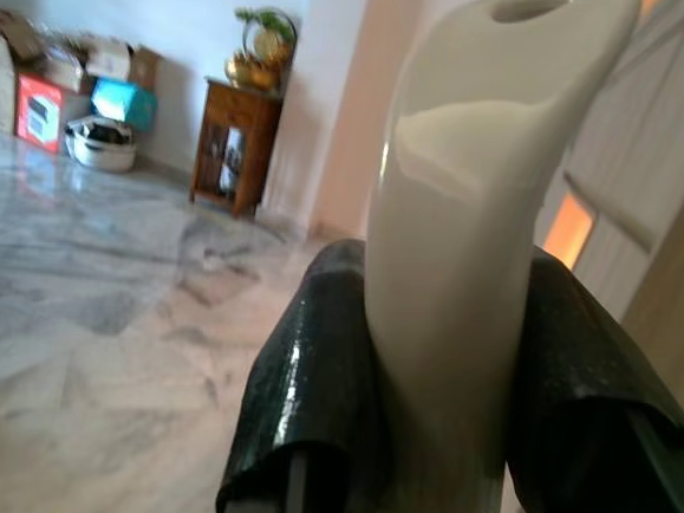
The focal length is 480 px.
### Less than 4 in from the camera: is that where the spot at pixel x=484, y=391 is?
Yes.

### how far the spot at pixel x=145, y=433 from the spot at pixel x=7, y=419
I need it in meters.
0.271 m.

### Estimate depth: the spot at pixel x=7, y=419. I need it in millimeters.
1008 mm.

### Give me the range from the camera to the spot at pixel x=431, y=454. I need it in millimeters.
64 mm.

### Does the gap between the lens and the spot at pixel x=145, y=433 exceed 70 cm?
Yes.

